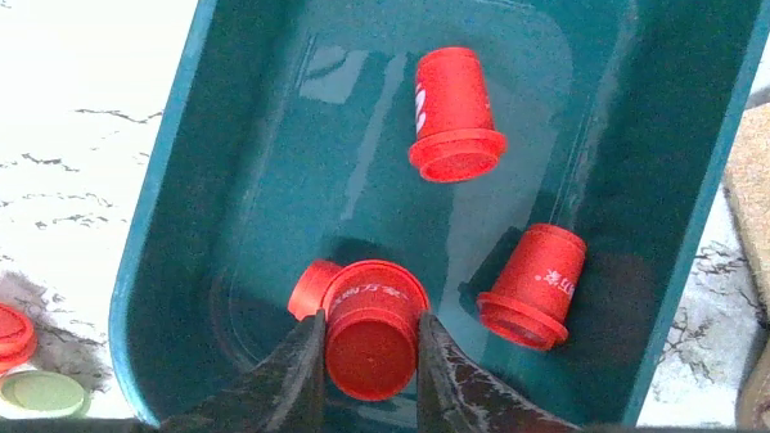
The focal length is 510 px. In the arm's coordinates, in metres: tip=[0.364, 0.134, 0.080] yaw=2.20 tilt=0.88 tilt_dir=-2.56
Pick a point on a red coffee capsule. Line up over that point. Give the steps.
Red coffee capsule: at (370, 350)
Going straight down, the gripper lands at: (360, 330)
Gap right in the image ≈ 0.003 m
Gap up in the image ≈ -0.003 m
Image right, in the arm's axes = (cos(yaw), sin(yaw)) = (cos(2.20), sin(2.20)) = (-0.589, 0.808)
Image up, in the arm's axes = (-sin(yaw), cos(yaw)) = (-0.808, -0.589)
Move = gap right × image right + gap up × image up = 0.003 × (-0.589, 0.808) + (-0.003) × (-0.808, -0.589) = (0.001, 0.004) m
Target = tip + move = (0.364, 0.134) + (0.001, 0.004) = (0.365, 0.138) m
Distance to move = √(0.001² + 0.004²) = 0.004 m
Lined up to begin with (within 0.02 m)? 0.004 < 0.02, so yes
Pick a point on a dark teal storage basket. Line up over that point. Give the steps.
Dark teal storage basket: at (184, 202)
Going straight down, the gripper lands at: (360, 330)
Gap right in the image ≈ -0.057 m
Gap up in the image ≈ 0.039 m
Image right, in the arm's axes = (cos(yaw), sin(yaw)) = (cos(2.20), sin(2.20)) = (-0.589, 0.808)
Image up, in the arm's axes = (-sin(yaw), cos(yaw)) = (-0.808, -0.589)
Move = gap right × image right + gap up × image up = -0.057 × (-0.589, 0.808) + 0.039 × (-0.808, -0.589) = (0.002, -0.069) m
Target = tip + move = (0.364, 0.134) + (0.002, -0.069) = (0.366, 0.065) m
Distance to move = √(0.002² + (-0.069)²) = 0.069 m
Lined up to begin with (within 0.02 m)? 0.069 ≥ 0.02, so no
